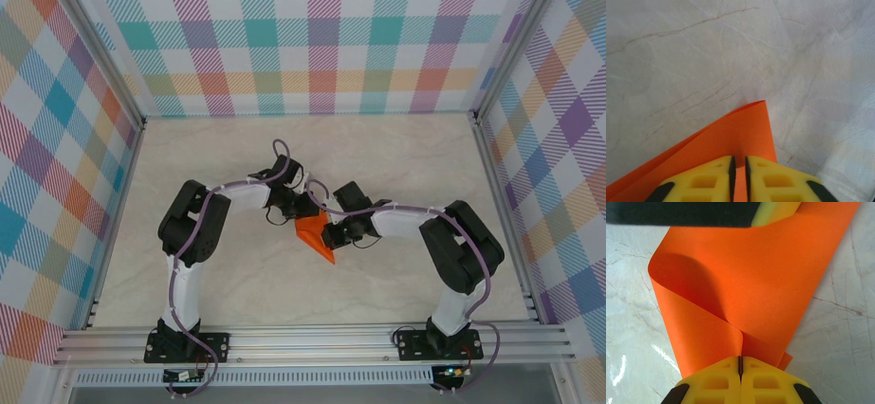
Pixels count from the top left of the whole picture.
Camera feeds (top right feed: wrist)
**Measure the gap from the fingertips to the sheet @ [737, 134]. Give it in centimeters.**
1.7

